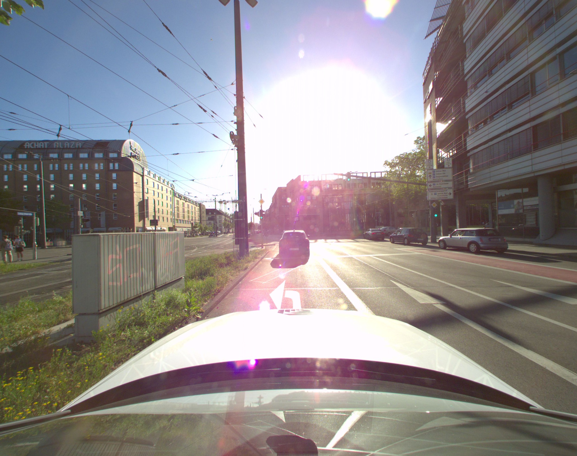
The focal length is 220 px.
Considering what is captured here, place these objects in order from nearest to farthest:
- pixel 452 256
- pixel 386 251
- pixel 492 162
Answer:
pixel 452 256
pixel 386 251
pixel 492 162

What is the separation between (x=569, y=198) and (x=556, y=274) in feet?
37.5

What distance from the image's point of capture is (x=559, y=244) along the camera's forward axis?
1230 cm

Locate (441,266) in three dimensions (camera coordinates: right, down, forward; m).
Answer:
(5.65, 1.49, 8.17)

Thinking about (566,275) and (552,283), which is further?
(566,275)

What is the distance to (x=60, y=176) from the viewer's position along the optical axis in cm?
5857

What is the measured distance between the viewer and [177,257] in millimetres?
4986

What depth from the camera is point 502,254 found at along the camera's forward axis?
11.1 m

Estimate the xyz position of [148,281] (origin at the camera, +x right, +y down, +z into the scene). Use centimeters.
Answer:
(-263, 98, 393)

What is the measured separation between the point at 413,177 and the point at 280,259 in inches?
1587

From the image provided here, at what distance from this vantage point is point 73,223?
179 ft

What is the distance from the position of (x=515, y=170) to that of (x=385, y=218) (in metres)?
60.0

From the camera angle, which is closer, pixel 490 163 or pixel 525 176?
pixel 525 176

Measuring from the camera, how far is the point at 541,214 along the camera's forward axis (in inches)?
521

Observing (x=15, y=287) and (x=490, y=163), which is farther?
(x=490, y=163)

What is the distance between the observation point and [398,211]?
240ft

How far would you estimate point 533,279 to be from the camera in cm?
609

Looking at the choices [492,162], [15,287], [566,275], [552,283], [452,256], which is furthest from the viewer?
[492,162]

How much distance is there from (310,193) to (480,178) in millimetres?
58498

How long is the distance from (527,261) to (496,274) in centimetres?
380

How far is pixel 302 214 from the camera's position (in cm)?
7621

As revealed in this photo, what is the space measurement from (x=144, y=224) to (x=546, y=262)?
79.0m

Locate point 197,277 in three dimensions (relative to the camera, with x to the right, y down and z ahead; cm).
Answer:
(-281, 150, 640)
